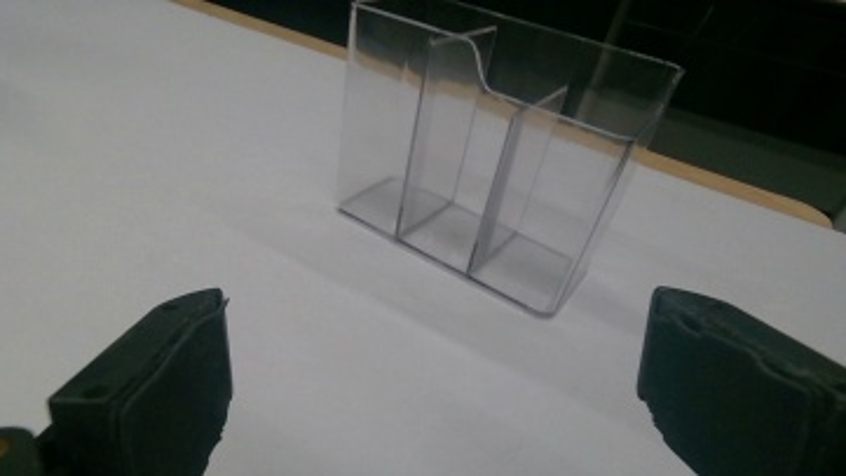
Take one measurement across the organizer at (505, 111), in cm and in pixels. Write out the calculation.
Actual span ≈ 12.6 cm
Edge pixels: (351, 64), (618, 195)
Span in pixels = √((618 - 351)² + (195 - 64)²) = 297 px
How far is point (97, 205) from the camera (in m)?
0.25
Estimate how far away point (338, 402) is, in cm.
18.0
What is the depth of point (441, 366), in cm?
19.9
